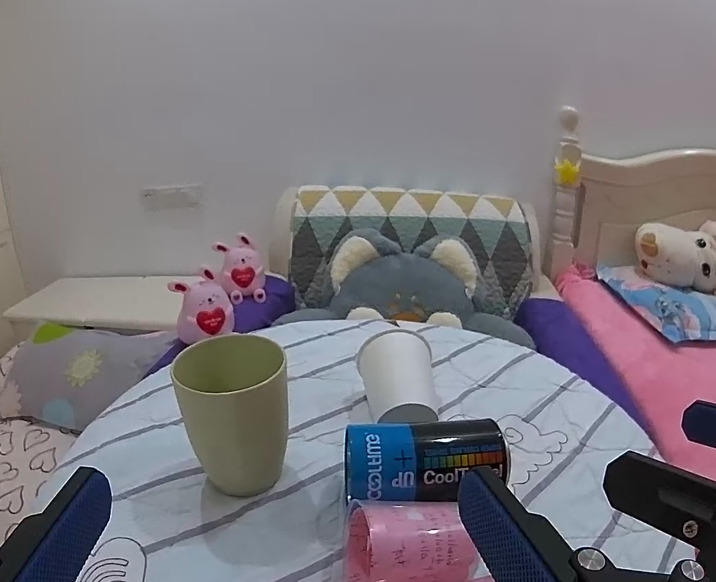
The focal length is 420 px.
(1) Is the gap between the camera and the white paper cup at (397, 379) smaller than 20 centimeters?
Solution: no
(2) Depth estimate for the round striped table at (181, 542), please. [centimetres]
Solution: approximately 22.4 centimeters
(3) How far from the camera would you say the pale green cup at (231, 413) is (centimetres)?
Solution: approximately 23.7 centimeters
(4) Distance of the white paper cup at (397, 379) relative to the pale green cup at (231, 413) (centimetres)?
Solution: approximately 14.8 centimeters
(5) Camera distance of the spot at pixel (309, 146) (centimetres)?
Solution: approximately 123.7 centimeters
